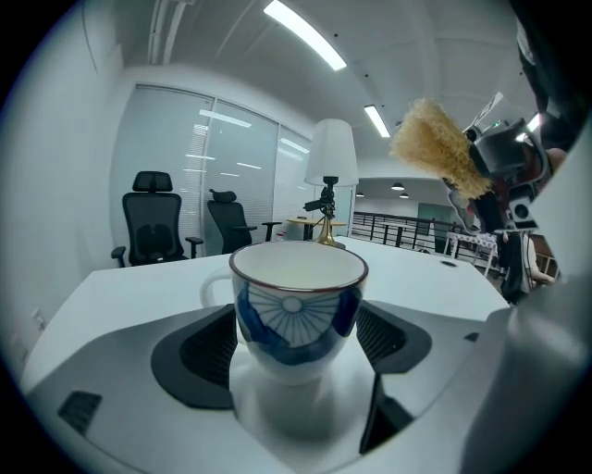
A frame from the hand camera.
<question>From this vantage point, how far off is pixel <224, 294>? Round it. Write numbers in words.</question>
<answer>Nineteen centimetres.</answer>
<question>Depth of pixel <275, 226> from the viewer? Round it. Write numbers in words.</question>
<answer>Two hundred thirty-two centimetres.</answer>
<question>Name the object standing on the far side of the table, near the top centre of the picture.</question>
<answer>It is a table lamp with a white shade.</answer>
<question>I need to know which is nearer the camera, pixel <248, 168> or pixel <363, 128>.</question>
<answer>Pixel <248, 168>.</answer>
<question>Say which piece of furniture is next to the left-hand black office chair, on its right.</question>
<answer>Another black office chair</answer>
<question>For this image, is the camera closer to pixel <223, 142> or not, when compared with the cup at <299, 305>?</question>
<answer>No.</answer>
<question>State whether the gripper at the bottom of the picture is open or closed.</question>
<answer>Open, around the cup</answer>
